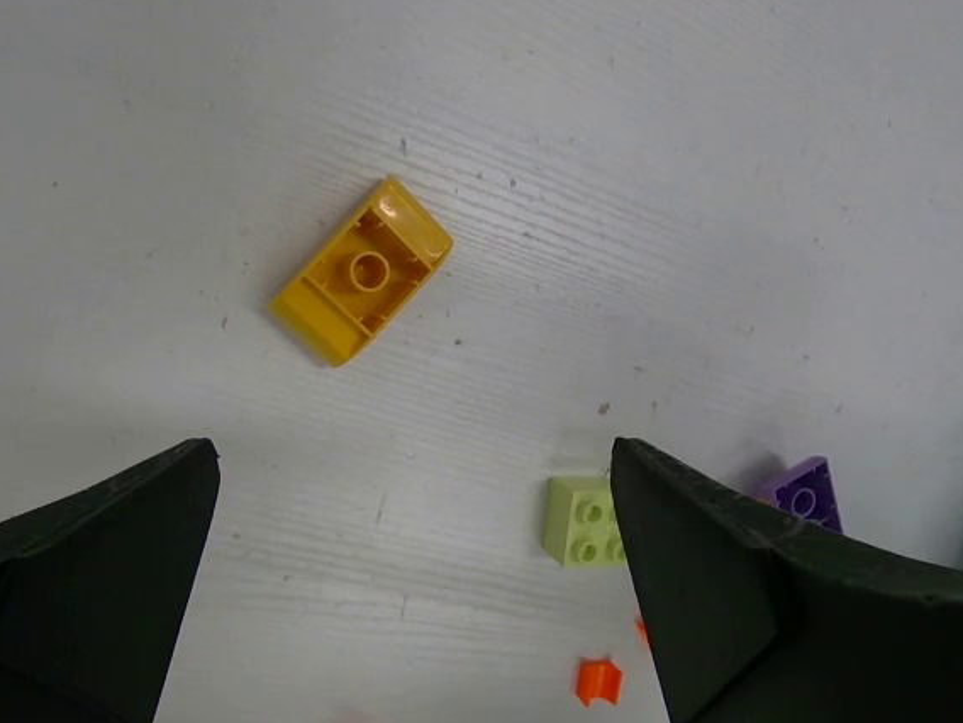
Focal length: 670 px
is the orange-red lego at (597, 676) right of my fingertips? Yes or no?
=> Yes
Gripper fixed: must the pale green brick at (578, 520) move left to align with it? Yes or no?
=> Yes
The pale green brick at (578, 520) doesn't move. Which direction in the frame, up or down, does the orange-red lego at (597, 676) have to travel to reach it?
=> up
